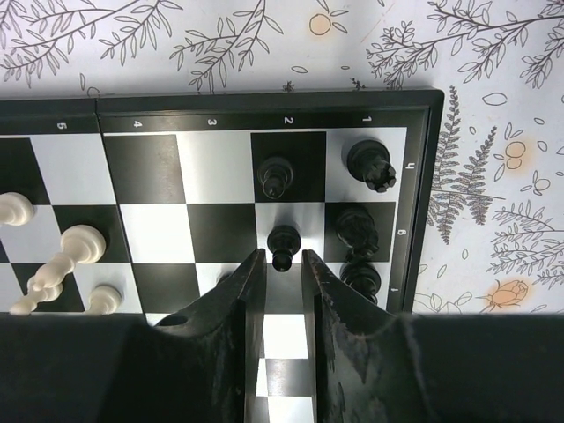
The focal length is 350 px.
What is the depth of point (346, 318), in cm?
7.6
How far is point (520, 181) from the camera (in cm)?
16.5
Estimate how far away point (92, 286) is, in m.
0.179
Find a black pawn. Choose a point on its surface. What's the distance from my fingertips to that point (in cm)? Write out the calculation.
Where the fingertips would meet: at (281, 260), depth ≈ 14.9 cm
Black pawn: at (283, 246), depth ≈ 15.4 cm
Ahead = object depth - fingertip depth = 15.4 - 14.9 = 0.5 cm
Right of the fingertips ≈ 0.1 cm
Down from the fingertips ≈ -0.6 cm
Distance = √(ahead² + right² + down²) = √(0.5² + 0.1² + (-0.6)²) = 0.8 cm
